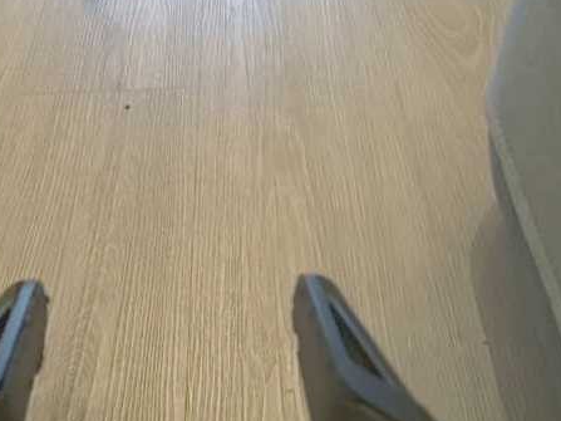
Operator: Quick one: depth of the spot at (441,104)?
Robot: 23.1 in.
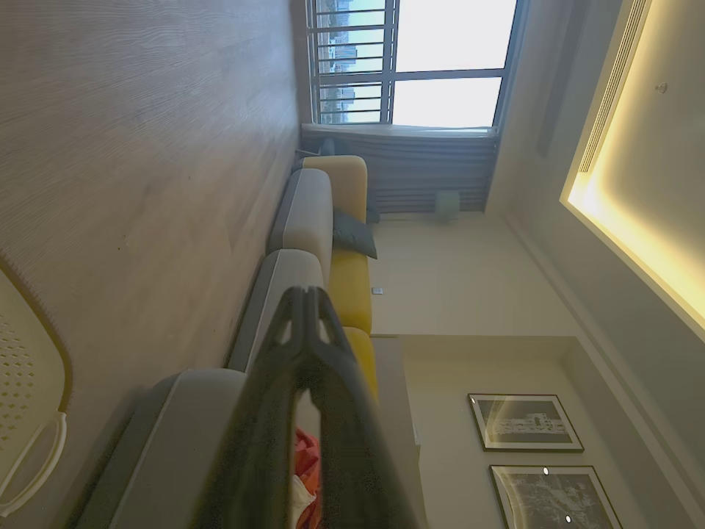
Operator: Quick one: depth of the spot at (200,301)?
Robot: 46.1 in.
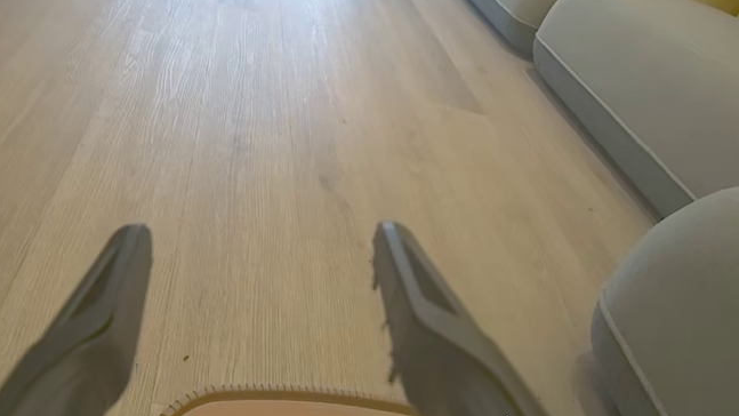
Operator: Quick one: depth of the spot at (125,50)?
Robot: 44.3 in.
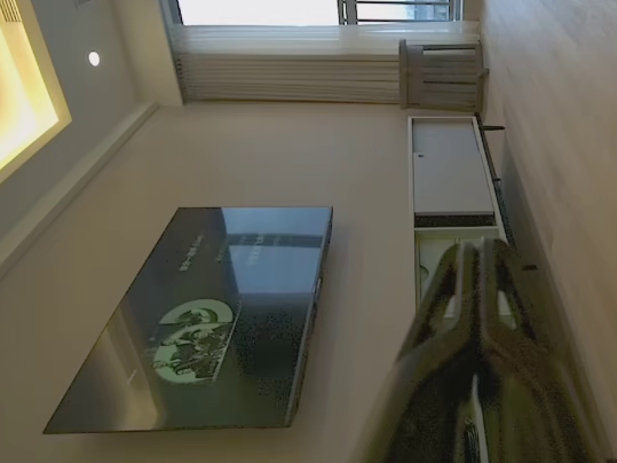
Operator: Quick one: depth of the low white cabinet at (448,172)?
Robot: 94.2 in.
